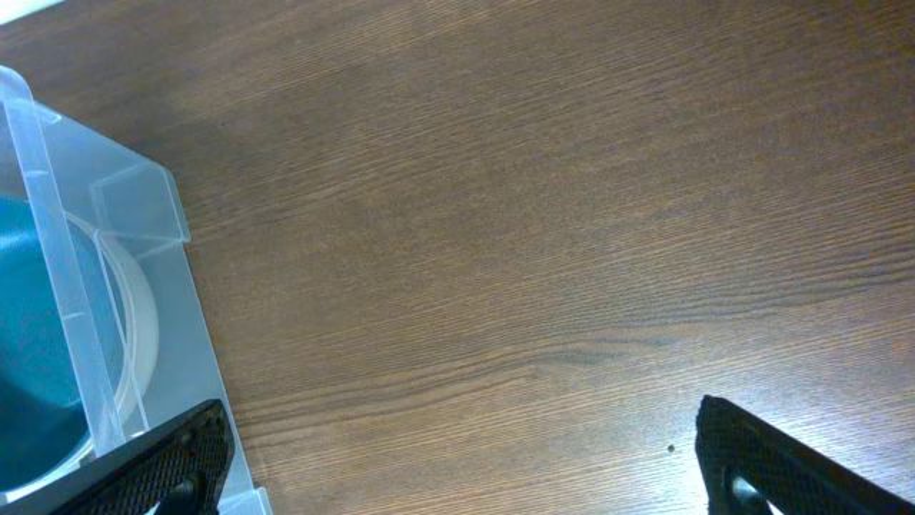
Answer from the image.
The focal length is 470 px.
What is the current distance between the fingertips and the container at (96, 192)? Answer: About 32.2 cm.
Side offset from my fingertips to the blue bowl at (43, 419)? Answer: Roughly 31.8 cm left for the blue bowl.
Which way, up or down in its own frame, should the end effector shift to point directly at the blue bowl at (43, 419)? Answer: Shift down.
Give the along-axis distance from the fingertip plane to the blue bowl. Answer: About 19.6 cm.
